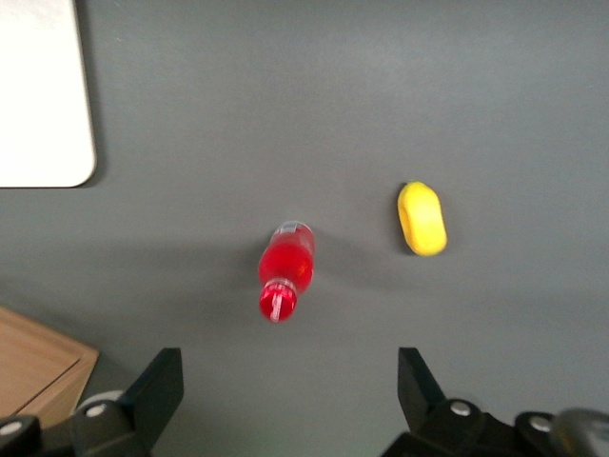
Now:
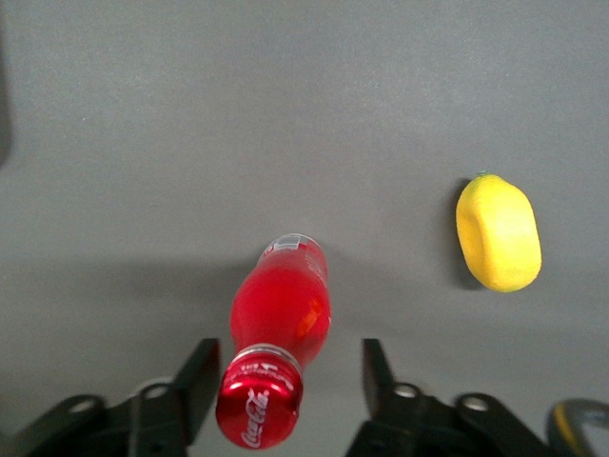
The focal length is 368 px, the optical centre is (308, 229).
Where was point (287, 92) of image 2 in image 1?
[286, 129]
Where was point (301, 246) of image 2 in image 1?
[297, 229]
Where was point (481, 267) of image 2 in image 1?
[411, 240]
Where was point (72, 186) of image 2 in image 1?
[147, 193]
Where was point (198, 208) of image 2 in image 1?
[229, 206]
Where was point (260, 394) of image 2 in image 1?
[277, 296]
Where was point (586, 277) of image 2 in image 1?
[486, 245]
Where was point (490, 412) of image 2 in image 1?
on the gripper
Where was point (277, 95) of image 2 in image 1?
[279, 131]
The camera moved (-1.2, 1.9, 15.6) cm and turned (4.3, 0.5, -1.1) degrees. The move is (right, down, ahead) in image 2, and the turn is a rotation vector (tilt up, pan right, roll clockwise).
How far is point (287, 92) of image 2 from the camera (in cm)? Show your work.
Same point in image 1: (286, 129)
Lens distortion: small
Corrected for the turn = (286, 129) rotated by (-4.3, -0.5, 1.1) degrees = (285, 158)
Parallax in y = 158 - 92 = 66 px
Pixels from centre = 158 - 229 = -71 px
Depth = (focal length × move down - pixels from centre × move ahead) / parallax = (368 × 1.9 - (-71) × 15.6) / 66 = (699.2 - (-1107.6)) / 66 = 1806.8 / 66 = 27.4 cm
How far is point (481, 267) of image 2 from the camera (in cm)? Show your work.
Same point in image 1: (411, 240)
Lens distortion: small
Corrected for the turn = (411, 240) rotated by (-4.3, -0.5, 1.1) degrees = (408, 270)
Parallax in x = 408 - 481 = -73 px
Pixels from centre = 408 - 308 = 100 px
Depth = (focal length × move right - pixels from centre × move ahead) / parallax = (368 × (-1.2) - 100 × 15.6) / (-73) = (-441.6 - 1560) / (-73) = -2001.6 / (-73) = 27.4 cm
